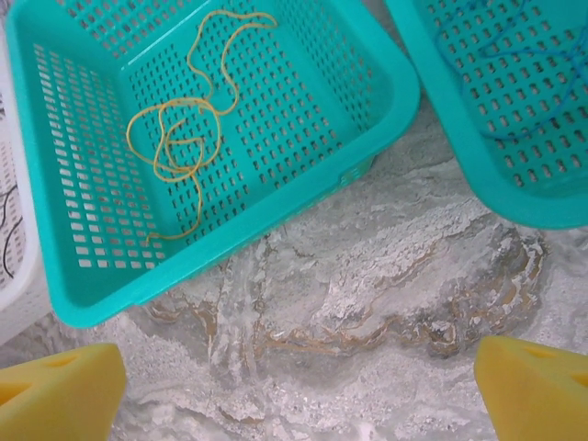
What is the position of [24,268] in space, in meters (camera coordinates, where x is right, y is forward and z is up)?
(-0.190, 0.249, -0.034)

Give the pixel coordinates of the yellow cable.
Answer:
(184,139)

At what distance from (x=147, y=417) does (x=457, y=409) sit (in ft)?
0.811

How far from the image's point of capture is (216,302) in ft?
1.013

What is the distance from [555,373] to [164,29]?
0.463m

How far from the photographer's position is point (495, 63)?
273 mm

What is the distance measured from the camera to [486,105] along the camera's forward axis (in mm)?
267

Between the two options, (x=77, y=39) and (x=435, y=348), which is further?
(x=77, y=39)

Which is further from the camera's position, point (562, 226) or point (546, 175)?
point (546, 175)

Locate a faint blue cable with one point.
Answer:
(522, 137)

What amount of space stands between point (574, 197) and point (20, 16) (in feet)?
1.541

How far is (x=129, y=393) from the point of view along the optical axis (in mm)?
316

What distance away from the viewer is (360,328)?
0.262 m

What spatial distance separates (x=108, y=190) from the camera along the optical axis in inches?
12.24

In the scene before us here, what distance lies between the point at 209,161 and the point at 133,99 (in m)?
0.145

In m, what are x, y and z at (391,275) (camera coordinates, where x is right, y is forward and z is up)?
(0.071, 0.264, -0.040)

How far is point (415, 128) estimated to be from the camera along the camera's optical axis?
0.934 feet

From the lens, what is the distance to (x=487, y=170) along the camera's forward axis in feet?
0.519

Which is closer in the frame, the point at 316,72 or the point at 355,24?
the point at 355,24
